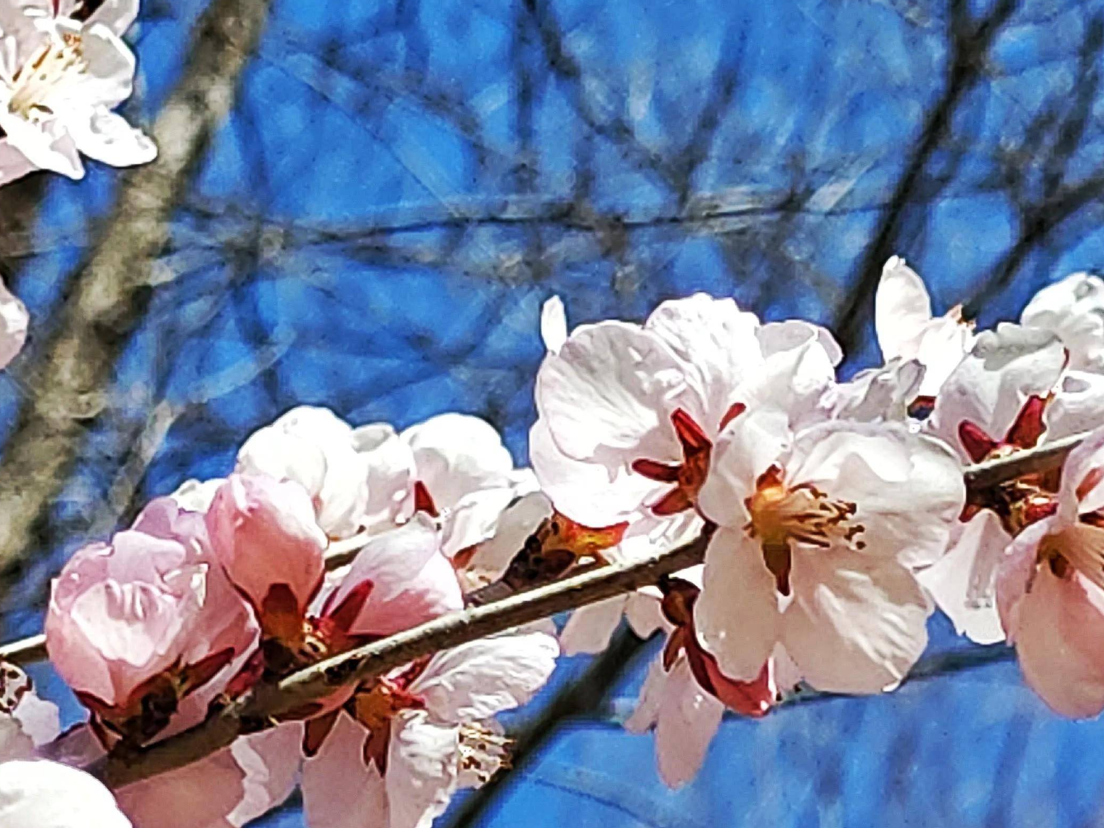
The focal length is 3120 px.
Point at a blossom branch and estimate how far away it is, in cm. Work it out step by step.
Pixel: (401, 656)
Opposite edges: (104, 771), (706, 538)
Size in pixels = √((706 − 104)² + (771 − 538)²) = 646 px
Physical size ≈ 5.0 cm
Distance = focal length × physical size / size in pixels = 3120 × 5.0 / 646 = 24.1 cm
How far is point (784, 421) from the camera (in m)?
0.249
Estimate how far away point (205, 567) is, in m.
0.252
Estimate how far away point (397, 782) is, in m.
0.266
